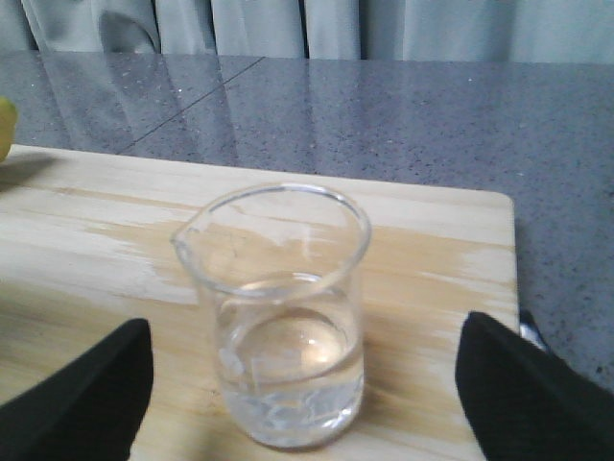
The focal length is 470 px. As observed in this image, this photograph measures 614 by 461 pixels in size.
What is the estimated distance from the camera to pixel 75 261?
0.218m

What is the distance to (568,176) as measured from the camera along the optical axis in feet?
0.950

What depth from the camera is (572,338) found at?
18.2 centimetres

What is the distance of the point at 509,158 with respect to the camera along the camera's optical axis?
0.315 metres

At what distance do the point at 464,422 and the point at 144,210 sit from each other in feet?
0.618

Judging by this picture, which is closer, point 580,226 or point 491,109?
point 580,226

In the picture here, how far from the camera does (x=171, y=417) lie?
143mm

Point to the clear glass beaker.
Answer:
(279, 318)

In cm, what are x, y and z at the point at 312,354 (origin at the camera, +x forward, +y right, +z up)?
(12.4, 0.0, -3.5)

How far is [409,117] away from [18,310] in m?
0.309

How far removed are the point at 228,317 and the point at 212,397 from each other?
0.045m

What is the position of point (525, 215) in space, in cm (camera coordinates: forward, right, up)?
(25.6, 11.6, 0.3)

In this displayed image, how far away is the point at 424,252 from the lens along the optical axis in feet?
0.670

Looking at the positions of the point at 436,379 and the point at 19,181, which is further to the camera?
the point at 19,181

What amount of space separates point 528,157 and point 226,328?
0.871 ft

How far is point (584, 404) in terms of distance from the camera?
3.00 inches

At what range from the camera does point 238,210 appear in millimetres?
148

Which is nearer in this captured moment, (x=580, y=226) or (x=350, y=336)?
(x=350, y=336)
